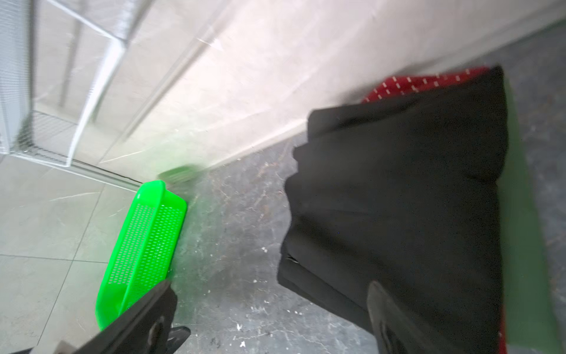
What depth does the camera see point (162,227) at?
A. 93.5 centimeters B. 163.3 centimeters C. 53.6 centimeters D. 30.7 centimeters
C. 53.6 centimeters
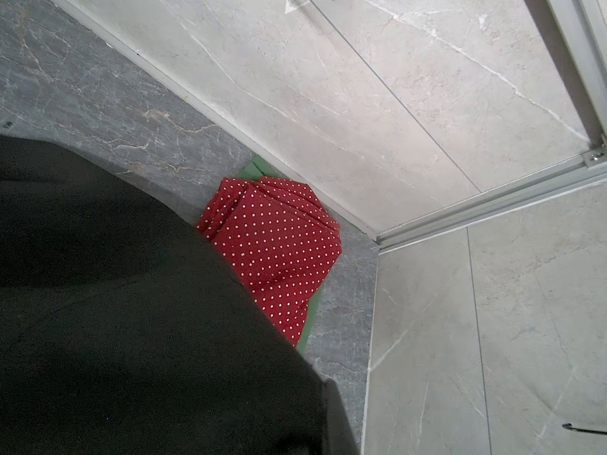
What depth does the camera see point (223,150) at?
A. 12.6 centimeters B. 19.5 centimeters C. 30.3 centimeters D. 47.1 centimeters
D. 47.1 centimeters
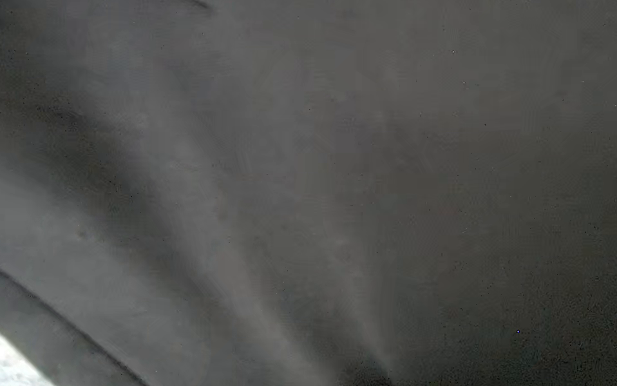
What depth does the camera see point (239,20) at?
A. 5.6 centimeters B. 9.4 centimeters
B. 9.4 centimeters
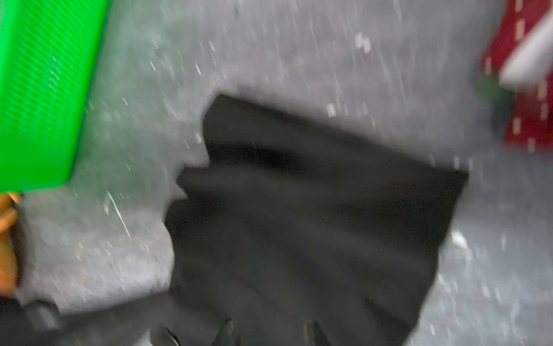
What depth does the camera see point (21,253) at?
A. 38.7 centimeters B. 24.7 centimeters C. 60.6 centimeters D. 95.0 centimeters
A. 38.7 centimeters
